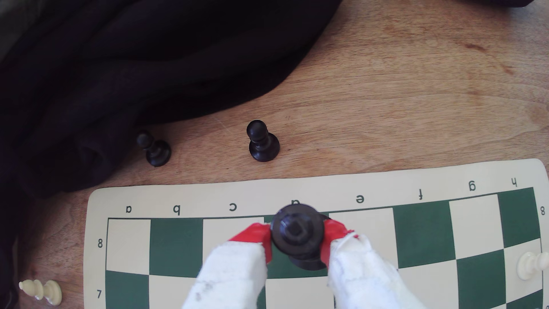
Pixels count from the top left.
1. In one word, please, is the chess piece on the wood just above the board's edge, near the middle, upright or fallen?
Upright
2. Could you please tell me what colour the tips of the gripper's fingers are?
The tips of the gripper's fingers are red.
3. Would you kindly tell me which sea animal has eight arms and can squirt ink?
The octopus has eight arms and can squirt ink.
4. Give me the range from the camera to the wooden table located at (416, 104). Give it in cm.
22.2 cm.
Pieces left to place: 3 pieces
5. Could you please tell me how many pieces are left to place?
There are 3 pieces left to place.
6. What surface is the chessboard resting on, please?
A wooden table
